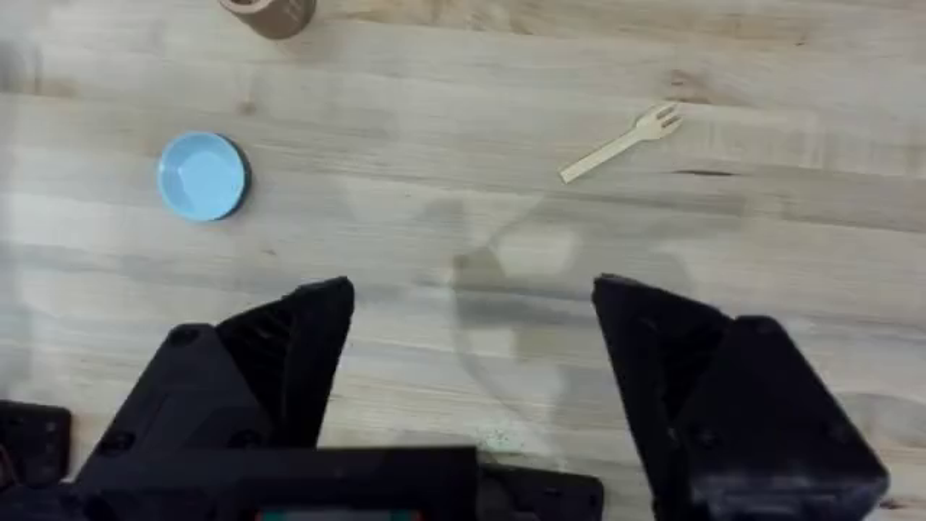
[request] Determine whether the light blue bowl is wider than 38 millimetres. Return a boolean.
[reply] True
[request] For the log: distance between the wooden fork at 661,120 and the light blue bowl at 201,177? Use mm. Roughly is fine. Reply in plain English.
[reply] My estimate is 409 millimetres.
